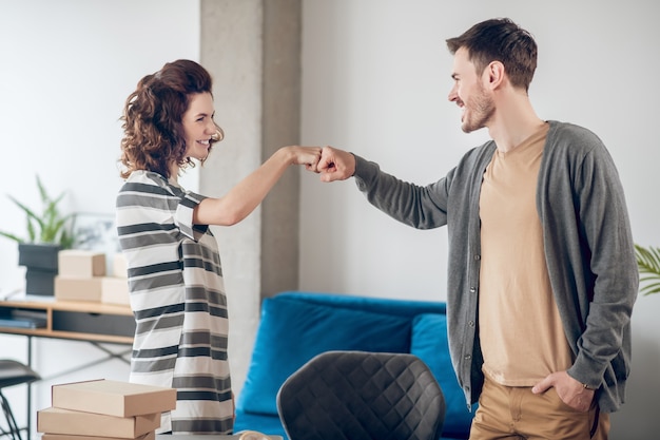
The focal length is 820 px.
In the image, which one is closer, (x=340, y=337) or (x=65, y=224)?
(x=340, y=337)

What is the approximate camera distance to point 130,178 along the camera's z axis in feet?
7.20

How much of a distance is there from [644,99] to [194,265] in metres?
2.37

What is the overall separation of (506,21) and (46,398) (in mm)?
3845

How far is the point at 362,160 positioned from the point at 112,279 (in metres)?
2.23

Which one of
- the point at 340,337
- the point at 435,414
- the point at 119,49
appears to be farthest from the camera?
the point at 119,49

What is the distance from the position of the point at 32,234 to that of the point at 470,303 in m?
3.27

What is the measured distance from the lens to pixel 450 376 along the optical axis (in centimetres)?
350

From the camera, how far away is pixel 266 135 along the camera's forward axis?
4.02m

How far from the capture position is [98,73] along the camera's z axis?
15.8 ft

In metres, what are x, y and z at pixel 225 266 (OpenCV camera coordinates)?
(-0.52, 0.23, 4.09)

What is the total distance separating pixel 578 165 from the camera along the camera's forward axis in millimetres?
2033

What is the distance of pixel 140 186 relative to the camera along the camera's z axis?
2.16 meters

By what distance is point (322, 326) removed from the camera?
12.4 feet

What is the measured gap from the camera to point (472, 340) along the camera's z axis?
7.34ft

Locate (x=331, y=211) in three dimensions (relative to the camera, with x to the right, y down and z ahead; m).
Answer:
(0.01, -0.04, 4.28)

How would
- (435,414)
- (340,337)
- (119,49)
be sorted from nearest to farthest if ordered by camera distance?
(435,414)
(340,337)
(119,49)

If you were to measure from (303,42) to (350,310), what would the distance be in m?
1.45

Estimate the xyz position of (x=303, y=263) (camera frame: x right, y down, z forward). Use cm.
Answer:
(-14, 23, 438)

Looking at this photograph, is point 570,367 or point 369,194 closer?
point 570,367

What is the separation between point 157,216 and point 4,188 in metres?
3.33

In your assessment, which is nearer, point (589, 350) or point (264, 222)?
point (589, 350)

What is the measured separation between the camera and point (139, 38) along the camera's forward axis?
472 cm
